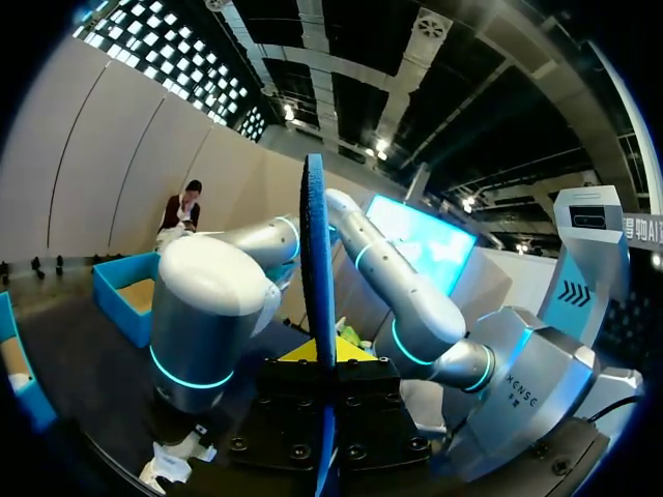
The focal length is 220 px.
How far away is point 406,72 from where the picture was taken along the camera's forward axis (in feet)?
11.489

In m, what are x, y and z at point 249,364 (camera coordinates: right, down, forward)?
(-0.299, 0.412, 0.698)

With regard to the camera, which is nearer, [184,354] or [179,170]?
[184,354]

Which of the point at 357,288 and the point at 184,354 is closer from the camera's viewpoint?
the point at 184,354

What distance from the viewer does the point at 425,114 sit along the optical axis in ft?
15.259

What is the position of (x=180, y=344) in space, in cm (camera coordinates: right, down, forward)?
(-11.4, 6.9, 12.9)

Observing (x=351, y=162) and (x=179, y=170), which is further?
(x=351, y=162)

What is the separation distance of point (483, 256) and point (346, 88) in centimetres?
571.3

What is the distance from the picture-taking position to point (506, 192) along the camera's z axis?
5.314m

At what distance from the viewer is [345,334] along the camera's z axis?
181.3cm

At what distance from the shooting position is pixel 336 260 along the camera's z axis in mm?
2404

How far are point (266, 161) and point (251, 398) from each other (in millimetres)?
2680

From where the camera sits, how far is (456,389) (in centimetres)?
43.6

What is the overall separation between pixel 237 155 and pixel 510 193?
7652 mm

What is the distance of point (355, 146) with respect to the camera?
7.326 meters

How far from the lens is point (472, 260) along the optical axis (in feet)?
7.106

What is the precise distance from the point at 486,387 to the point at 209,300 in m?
0.569
